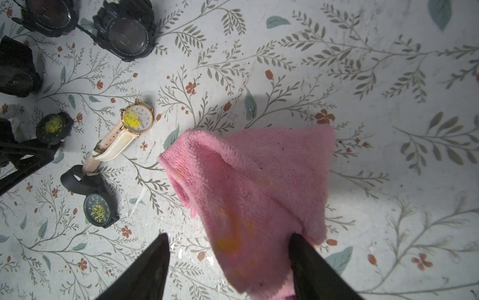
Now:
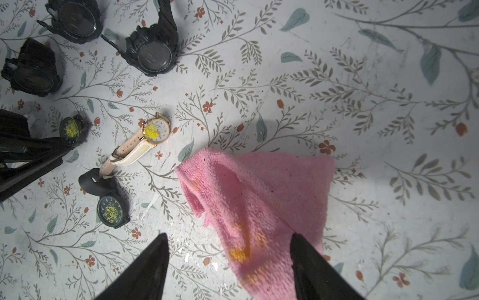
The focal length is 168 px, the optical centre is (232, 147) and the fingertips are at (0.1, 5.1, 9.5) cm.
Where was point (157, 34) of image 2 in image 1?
[126, 9]
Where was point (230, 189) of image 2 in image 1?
[214, 172]
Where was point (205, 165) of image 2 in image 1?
[186, 148]
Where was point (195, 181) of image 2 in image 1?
[178, 169]
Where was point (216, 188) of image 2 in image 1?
[198, 171]
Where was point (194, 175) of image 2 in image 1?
[177, 162]
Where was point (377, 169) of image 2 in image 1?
[385, 136]
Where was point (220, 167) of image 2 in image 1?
[202, 148]
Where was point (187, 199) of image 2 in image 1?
[176, 190]
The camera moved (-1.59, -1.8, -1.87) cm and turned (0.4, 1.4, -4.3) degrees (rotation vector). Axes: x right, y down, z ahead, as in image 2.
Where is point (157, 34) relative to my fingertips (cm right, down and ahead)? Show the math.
In image 1: (126, 9)
Lens distortion: small
With the camera's turn undone = (126, 9) rotated by (-0.4, -1.4, 4.3) degrees = (132, 1)
Disparity in y = 1 - 34 = -33 px
Pixels from centre = 1 - 147 = -146 px
Depth = (focal length * move down - pixels from centre * move ahead) / disparity = (168 * (-1.8) - (-146) * (-1.87)) / (-33) = (-302.4 - 273.02) / (-33) = -575.42 / (-33) = 17.4 cm
Right of the camera ≈ -7.7 cm
Down from the camera ≈ -10.8 cm
From the fingertips = (right, down, depth) - fingertips = (-7.7, -10.8, 17.4) - (0.1, 5.1, 9.5) = (-7.8, -15.9, 7.9) cm
Would closing now pinch that exact spot? no
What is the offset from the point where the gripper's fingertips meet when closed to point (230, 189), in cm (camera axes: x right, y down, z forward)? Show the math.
In image 1: (214, 172)
Lens distortion: small
With the camera's turn undone = (214, 172) rotated by (-0.4, -1.4, 4.3) degrees = (208, 172)
Disparity in x = 208 - 230 = -22 px
Pixels from centre = 208 - 232 = -24 px
Depth = (focal length * move right - pixels from centre * move ahead) / disparity = (168 * (-1.59) - (-24) * (-1.87)) / (-22) = (-267.12 - 44.88) / (-22) = -312 / (-22) = 14.2 cm
Right of the camera ≈ -0.2 cm
Down from the camera ≈ 3.4 cm
From the fingertips = (right, down, depth) - fingertips = (-0.2, 3.4, 14.2) - (0.1, 5.1, 9.5) = (-0.3, -1.7, 4.7) cm
Would closing now pinch that exact spot? no
